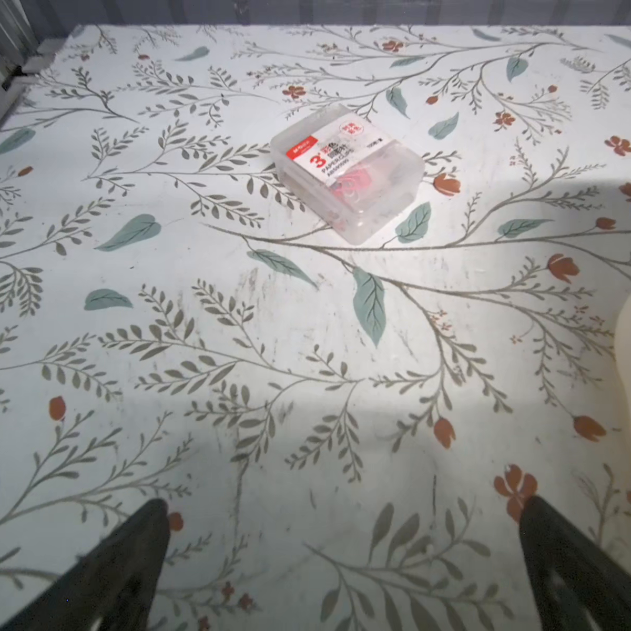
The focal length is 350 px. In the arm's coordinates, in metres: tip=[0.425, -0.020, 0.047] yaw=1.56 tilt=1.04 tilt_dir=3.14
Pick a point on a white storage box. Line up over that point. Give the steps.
White storage box: at (348, 169)
Going straight down, the gripper lands at: (343, 524)
Error right in the picture ≈ 0.003 m
Error up in the picture ≈ 0.137 m
Picture right, in the arm's axes = (cos(yaw), sin(yaw)) = (cos(1.56), sin(1.56)) = (0.011, 1.000)
Picture up, in the arm's axes = (-sin(yaw), cos(yaw)) = (-1.000, 0.011)
Move = error right × picture right + error up × picture up = 0.003 × (0.011, 1.000) + 0.137 × (-1.000, 0.011) = (-0.137, 0.005) m
Target = tip + move = (0.425, -0.020) + (-0.137, 0.005) = (0.288, -0.015) m
Length of the move = √((-0.137)² + 0.005²) = 0.137 m
Lined up before the move (within 0.02 m)? 0.137 ≥ 0.02, so no
